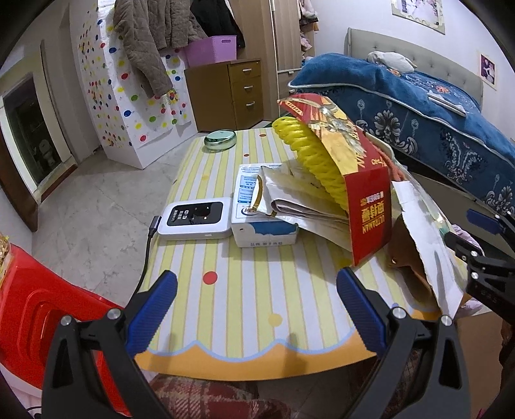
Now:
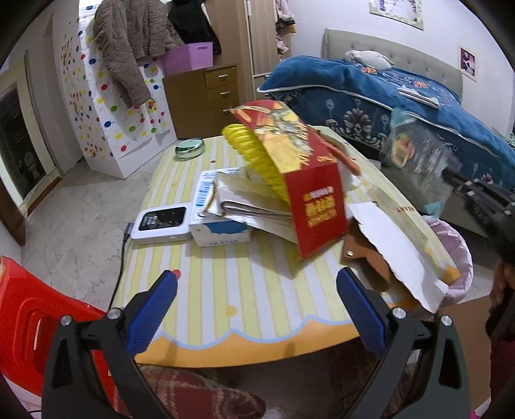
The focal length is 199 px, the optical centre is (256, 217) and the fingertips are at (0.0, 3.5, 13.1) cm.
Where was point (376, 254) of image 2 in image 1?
[419, 262]
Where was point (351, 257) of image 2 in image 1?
[395, 265]
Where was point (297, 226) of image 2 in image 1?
[353, 231]
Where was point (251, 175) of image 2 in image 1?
[294, 172]
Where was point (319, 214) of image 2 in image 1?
[371, 220]
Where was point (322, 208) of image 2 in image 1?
[374, 213]
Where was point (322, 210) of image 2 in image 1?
[374, 215]
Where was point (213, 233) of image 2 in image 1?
[257, 234]
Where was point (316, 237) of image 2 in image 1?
[367, 243]
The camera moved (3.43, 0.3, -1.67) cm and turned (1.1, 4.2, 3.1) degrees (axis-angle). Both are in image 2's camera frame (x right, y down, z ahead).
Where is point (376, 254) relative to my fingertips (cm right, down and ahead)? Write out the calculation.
Match in image 1: (419, 262)
Lens distortion: too large to triangulate
Estimated depth ≈ 18.0 cm
Right of the camera ≈ 12.7 cm
Down from the camera ≈ 3.8 cm
Offset = (right, down, depth) - fingertips = (12.7, 3.8, 18.0) - (0.0, 3.5, 13.1) = (12.7, 0.3, 4.9) cm
Would the fingertips close on that exact spot? no
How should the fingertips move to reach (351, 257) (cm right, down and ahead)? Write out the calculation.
Match in image 1: (395, 265)
Lens distortion: too large to triangulate
Estimated depth ≈ 19.3 cm
Right of the camera ≈ 10.1 cm
Down from the camera ≈ 4.2 cm
Offset = (right, down, depth) - fingertips = (10.1, 4.2, 19.3) - (0.0, 3.5, 13.1) = (10.1, 0.7, 6.2) cm
Would the fingertips close on that exact spot? no
